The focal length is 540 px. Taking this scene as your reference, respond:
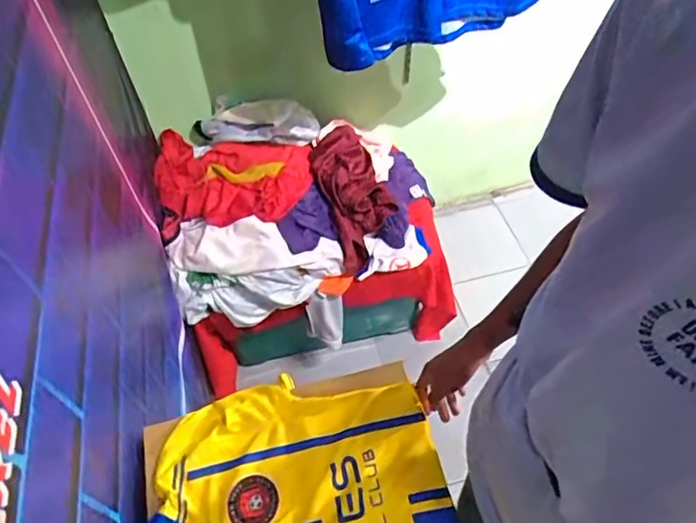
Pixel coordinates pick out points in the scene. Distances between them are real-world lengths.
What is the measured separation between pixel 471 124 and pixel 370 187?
0.62 metres

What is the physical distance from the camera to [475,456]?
60.6 centimetres

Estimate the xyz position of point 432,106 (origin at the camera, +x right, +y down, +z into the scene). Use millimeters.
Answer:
(262, -482, 1667)

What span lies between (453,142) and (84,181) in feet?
3.83

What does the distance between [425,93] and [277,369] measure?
95.7cm

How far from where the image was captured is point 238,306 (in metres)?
1.27

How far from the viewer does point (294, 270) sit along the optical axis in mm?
1236

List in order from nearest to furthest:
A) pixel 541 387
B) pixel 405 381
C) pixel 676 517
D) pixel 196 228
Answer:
pixel 676 517 → pixel 541 387 → pixel 405 381 → pixel 196 228

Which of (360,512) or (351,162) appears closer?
(360,512)

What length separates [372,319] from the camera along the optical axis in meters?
1.56

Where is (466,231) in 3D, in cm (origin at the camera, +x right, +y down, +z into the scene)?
(42.9, -11.0, 194.0)

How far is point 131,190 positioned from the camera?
3.594ft

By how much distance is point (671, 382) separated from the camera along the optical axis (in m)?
0.29

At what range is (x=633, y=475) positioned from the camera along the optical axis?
32.0cm

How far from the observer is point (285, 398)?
800 millimetres

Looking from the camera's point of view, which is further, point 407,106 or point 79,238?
point 407,106

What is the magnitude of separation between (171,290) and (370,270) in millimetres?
469

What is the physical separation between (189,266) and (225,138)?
0.38 meters

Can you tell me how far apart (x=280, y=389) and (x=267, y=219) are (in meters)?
0.53

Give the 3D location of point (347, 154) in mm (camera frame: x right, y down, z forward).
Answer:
(-1, -270, 1348)

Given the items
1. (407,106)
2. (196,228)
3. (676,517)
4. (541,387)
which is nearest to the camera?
(676,517)

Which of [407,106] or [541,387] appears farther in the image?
[407,106]

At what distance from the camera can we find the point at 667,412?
298 mm
